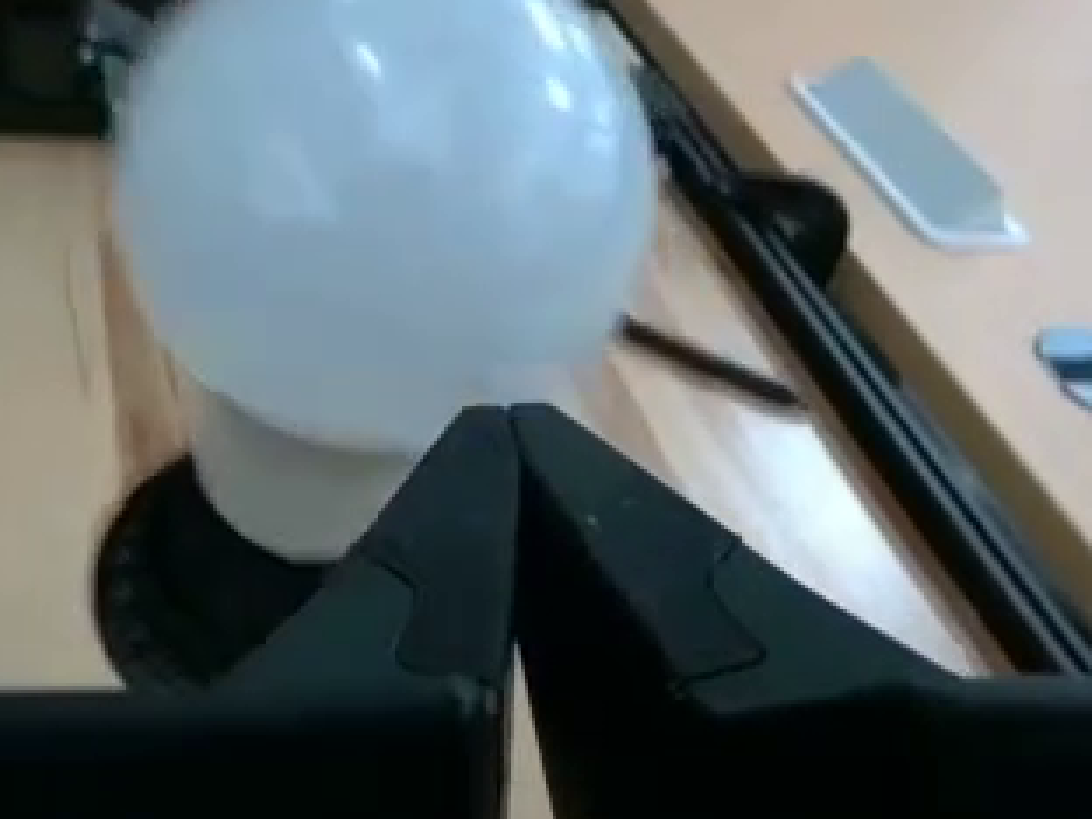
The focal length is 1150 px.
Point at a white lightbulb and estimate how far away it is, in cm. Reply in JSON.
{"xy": [383, 190], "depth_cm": 10.6}
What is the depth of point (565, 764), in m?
0.083
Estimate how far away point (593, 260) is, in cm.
11.6
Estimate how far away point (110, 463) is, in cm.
41.5
